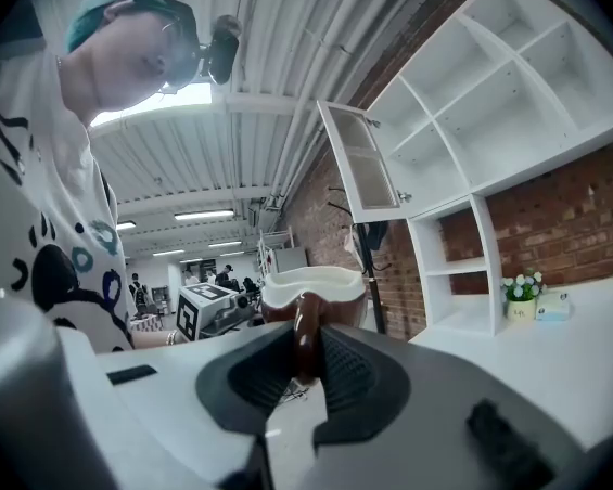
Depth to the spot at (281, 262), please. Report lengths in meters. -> 2.54 m
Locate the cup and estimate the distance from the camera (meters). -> (311, 285), 0.12 m
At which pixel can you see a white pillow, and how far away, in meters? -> This image doesn't seem to have a white pillow in it.
